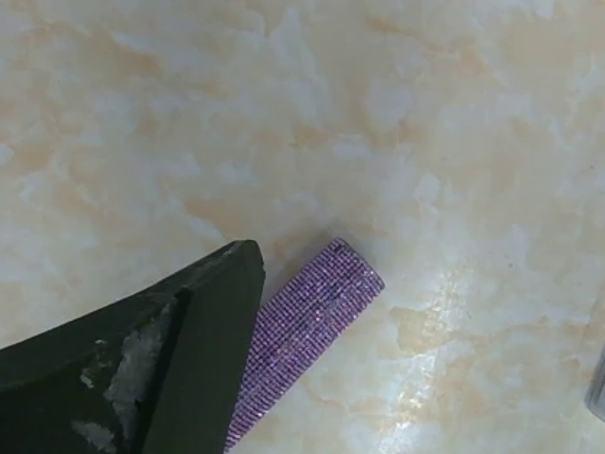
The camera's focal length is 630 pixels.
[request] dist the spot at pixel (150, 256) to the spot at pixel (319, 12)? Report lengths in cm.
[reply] 14.9
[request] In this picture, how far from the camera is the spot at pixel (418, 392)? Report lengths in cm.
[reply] 35.6
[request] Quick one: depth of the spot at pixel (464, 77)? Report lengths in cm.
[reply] 33.9
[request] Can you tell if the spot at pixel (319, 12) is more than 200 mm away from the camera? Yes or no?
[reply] Yes.
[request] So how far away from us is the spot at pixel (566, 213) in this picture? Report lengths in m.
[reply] 0.359
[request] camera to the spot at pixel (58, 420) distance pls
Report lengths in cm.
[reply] 8.0
